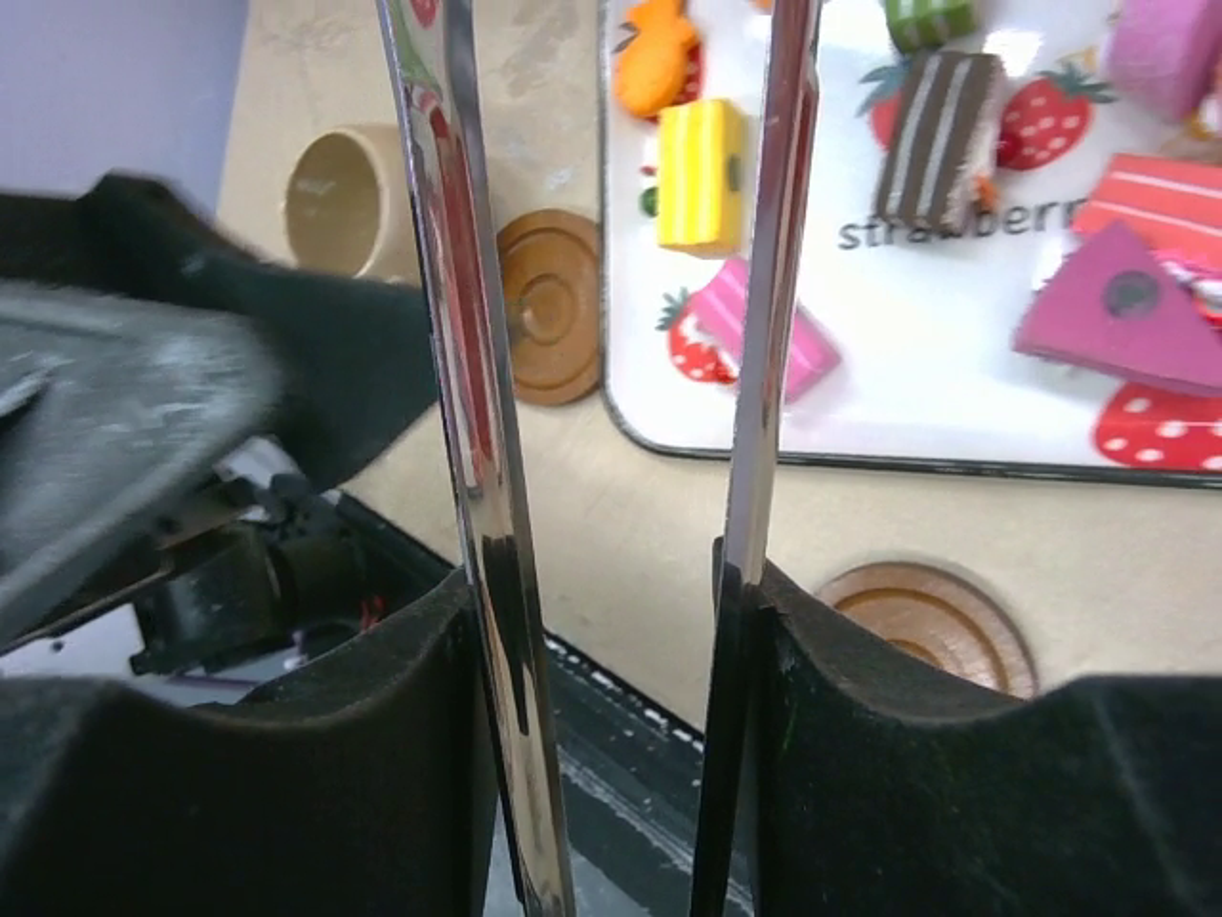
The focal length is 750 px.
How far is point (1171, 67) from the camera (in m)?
0.237
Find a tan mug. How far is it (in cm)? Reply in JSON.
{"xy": [346, 195], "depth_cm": 43.6}
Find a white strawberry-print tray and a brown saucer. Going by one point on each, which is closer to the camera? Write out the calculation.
White strawberry-print tray: pixel (930, 390), depth ≈ 32.7 cm
Brown saucer: pixel (548, 247), depth ≈ 41.9 cm
Comparison: 32.7 < 41.9
Closer to the camera: white strawberry-print tray
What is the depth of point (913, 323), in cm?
32.8
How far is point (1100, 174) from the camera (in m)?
0.287
